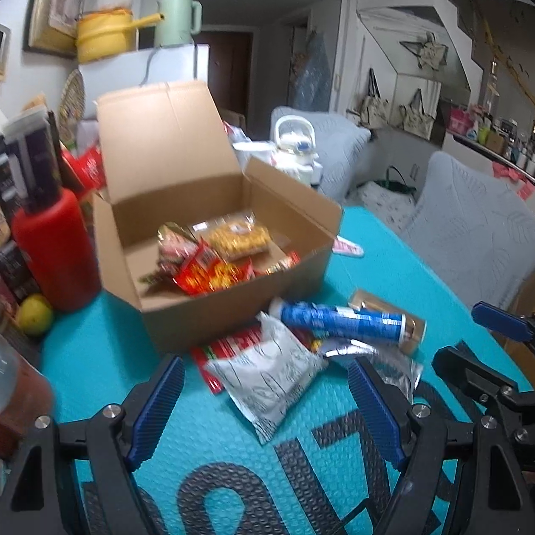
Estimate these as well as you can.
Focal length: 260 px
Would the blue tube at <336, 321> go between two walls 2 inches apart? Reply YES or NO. YES
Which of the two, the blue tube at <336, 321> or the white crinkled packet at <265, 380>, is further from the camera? the blue tube
